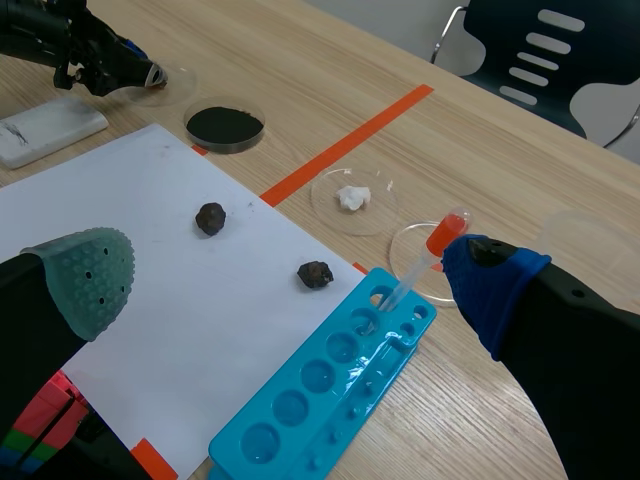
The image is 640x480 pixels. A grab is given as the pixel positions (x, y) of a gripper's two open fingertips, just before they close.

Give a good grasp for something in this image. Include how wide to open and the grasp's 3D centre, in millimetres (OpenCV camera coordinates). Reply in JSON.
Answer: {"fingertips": [[290, 297], [339, 262]], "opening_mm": 55, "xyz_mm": [-9, 34, 330]}

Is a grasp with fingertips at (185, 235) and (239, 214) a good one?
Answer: Yes

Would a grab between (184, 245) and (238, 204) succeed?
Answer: Yes

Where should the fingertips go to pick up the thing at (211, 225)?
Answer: [[184, 227], [238, 219]]

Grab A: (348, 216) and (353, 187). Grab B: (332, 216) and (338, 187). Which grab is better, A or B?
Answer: A

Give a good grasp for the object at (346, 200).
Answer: [[329, 178], [374, 225]]

